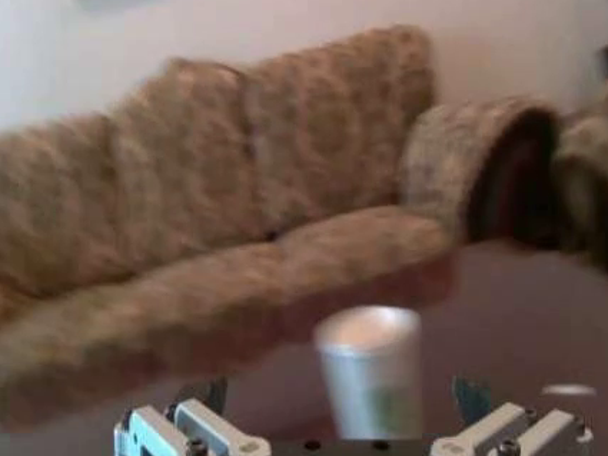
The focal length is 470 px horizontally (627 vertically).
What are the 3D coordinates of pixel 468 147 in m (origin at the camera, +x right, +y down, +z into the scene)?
(0.457, -0.168, 1.286)

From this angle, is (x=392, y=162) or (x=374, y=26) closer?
(x=392, y=162)

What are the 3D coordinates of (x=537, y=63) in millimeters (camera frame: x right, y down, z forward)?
(1107, -587, 2186)

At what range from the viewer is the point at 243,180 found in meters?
1.786

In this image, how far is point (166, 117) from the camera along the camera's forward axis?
5.898ft

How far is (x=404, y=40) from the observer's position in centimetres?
182.0

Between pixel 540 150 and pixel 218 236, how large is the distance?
110.2 cm

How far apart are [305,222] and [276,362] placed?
1080 mm

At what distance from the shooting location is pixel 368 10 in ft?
6.852

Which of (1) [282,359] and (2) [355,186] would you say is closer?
(1) [282,359]

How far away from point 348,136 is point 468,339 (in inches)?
49.30

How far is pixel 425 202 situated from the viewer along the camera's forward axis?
1.472 m

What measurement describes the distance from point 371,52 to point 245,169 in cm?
59.8

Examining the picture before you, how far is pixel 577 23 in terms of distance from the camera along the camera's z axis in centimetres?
218.4

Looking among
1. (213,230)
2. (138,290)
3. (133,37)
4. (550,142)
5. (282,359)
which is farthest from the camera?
(133,37)

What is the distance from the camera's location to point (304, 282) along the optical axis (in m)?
1.238

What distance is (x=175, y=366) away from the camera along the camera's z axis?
0.786m

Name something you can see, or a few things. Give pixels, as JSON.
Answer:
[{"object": "cup", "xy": [371, 365]}]
